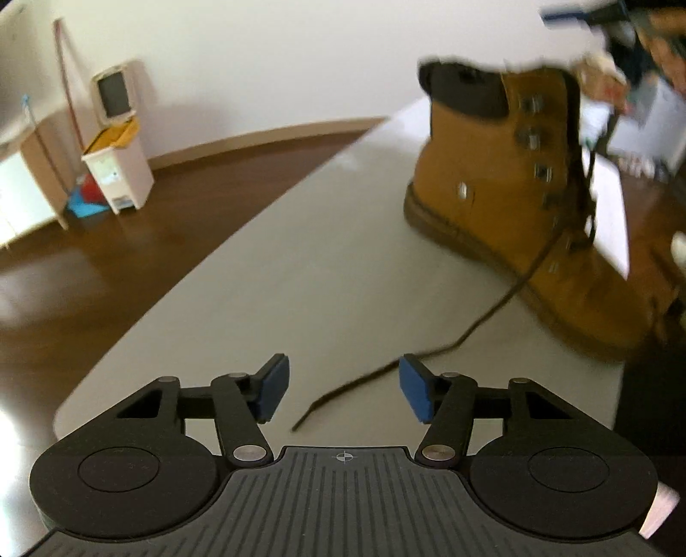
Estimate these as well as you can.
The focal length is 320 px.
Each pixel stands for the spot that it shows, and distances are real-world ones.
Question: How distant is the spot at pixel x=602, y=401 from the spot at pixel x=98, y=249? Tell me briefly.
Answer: They're about 67.0 inches apart.

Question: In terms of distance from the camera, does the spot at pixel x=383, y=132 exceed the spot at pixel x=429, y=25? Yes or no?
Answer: no

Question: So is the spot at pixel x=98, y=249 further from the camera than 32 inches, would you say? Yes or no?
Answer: yes

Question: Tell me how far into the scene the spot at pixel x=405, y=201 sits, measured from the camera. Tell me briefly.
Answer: About 12.2 inches from the camera.

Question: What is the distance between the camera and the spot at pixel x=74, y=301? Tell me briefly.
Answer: 40.3 inches, roughly.

